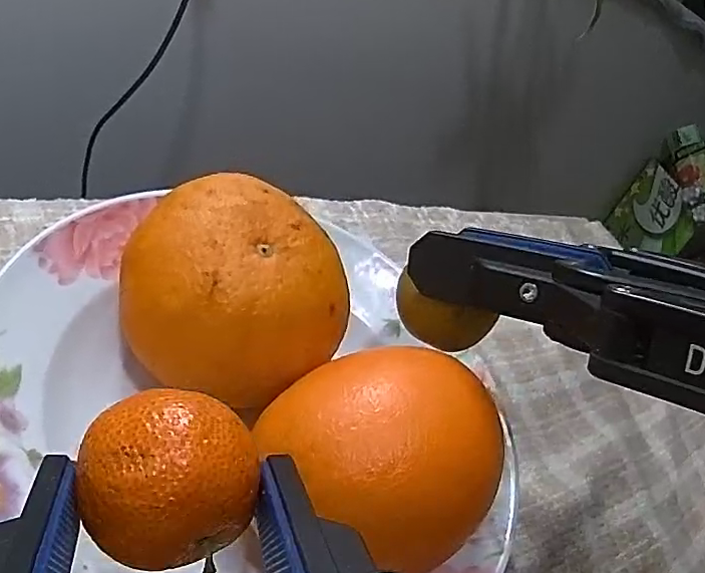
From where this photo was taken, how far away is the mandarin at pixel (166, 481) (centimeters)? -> It's roughly 9.7 cm from the lens.
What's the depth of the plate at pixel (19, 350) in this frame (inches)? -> Somewhere near 6.0 in.
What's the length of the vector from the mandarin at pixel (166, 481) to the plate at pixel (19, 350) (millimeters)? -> Straight line: 84 mm.
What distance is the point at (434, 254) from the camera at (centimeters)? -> The camera is 17.5 cm from the point at (434, 254).
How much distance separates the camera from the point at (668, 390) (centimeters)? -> That's 11.4 cm.
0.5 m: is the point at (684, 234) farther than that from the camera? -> yes
